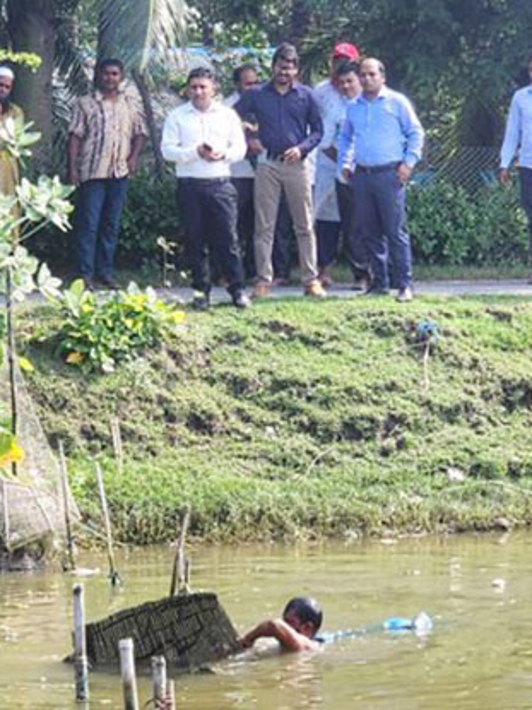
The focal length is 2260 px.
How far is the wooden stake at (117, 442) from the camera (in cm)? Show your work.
Edge pixels: (113, 416), (120, 467)
Real size ~ 38.3 cm
Size in pixels = sqrt((120 - 113)**2 + (467 - 416)**2) = 51 px
Depth = focal length * real size / size in pixels = 2260 * 38.3 / 51 = 1697.2 cm
